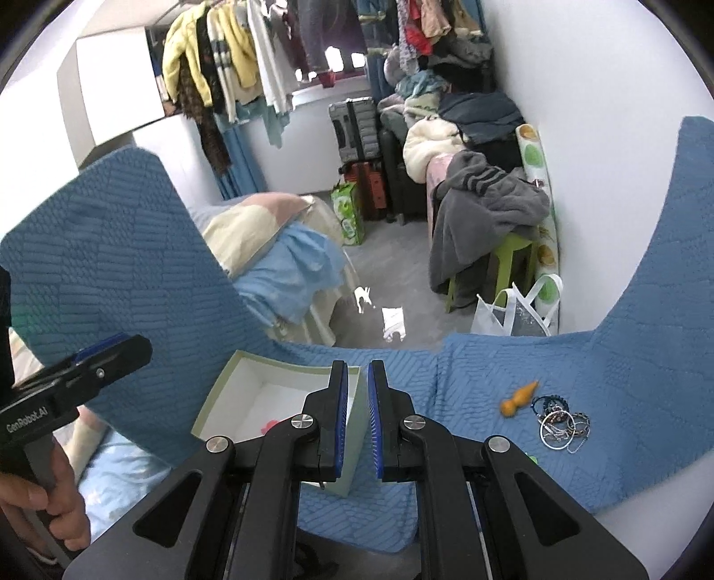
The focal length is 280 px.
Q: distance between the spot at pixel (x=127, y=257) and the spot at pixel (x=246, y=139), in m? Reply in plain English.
About 2.39 m.
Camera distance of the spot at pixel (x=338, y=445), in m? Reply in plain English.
Around 0.07 m.
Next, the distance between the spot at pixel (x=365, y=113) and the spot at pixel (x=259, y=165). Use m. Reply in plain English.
Around 1.37 m, point to point.
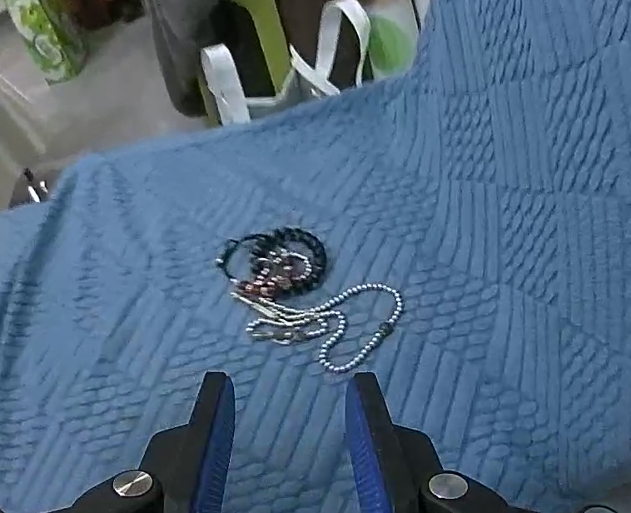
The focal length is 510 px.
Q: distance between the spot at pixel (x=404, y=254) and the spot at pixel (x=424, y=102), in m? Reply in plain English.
About 0.13 m.
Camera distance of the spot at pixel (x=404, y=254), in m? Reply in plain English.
Around 0.34 m.
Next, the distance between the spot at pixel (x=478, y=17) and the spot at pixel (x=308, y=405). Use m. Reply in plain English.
Around 0.26 m, point to point.
